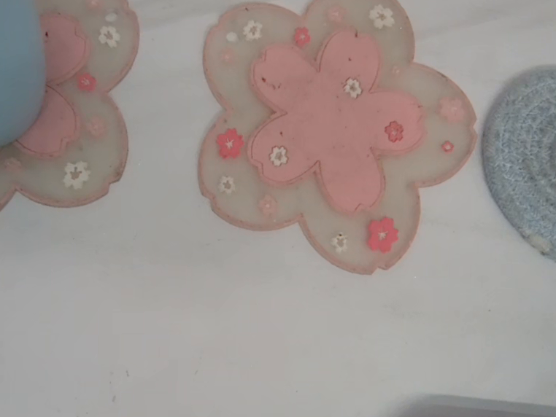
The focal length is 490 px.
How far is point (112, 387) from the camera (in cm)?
23.5
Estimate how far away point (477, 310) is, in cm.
25.4
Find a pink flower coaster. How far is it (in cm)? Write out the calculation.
Position in the image: (343, 126)
Opposite edges: (204, 65), (459, 167)
Apparent size = √((459 − 204)² + (167 − 65)²) = 275 px
Actual size ≈ 14.8 cm
Depth = focal length × actual size / apparent size = 490 × 14.8 / 275 = 26.4 cm
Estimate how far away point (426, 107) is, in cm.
27.1
